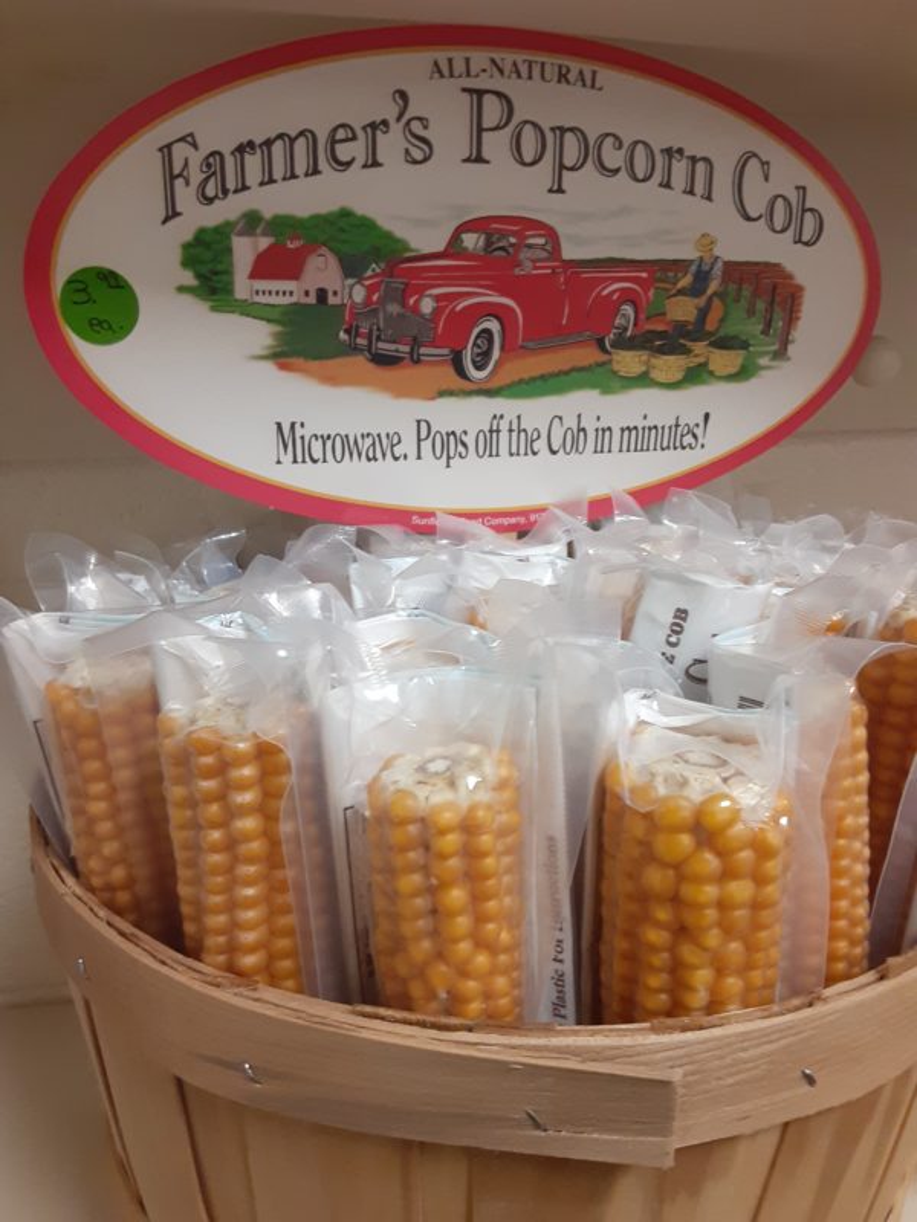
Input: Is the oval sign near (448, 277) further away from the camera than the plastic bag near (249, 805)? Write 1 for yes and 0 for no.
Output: 1
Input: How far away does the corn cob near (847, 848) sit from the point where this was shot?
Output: Looks like 39.6 centimetres.
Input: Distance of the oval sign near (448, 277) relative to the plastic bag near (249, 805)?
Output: That's roughly 18.9 centimetres.
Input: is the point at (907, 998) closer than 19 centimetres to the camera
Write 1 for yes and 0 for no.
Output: 0
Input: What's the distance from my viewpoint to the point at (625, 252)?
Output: Approximately 49.8 centimetres.
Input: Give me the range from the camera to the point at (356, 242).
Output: The point at (356, 242) sits about 47.6 centimetres away.
